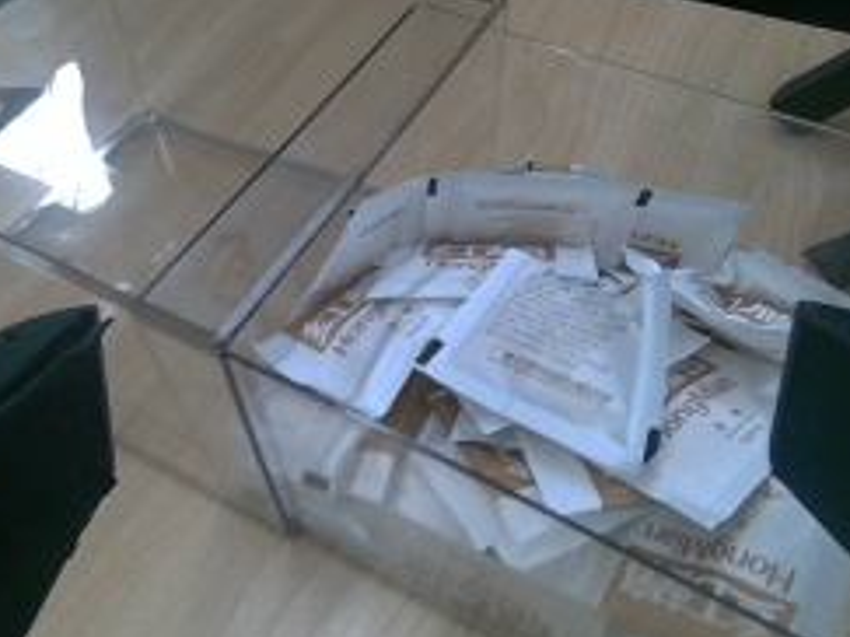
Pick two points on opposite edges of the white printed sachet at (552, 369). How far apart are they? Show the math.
Real size ≈ 4.5 cm
Opposite edges: (524, 426), (599, 280)
Size in pixels = √((599 − 524)² + (426 − 280)²) = 164 px
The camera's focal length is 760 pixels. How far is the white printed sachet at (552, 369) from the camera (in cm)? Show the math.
Distance from the camera = focal length × real size ÷ size in pixels = 760 × 4.5 ÷ 164 = 20.9 cm
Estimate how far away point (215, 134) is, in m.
0.376
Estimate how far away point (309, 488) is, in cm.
20.8
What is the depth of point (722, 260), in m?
0.246
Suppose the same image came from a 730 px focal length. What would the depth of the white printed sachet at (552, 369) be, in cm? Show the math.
Distance from the camera = focal length × real size ÷ size in pixels = 730 × 4.5 ÷ 164 = 20.0 cm
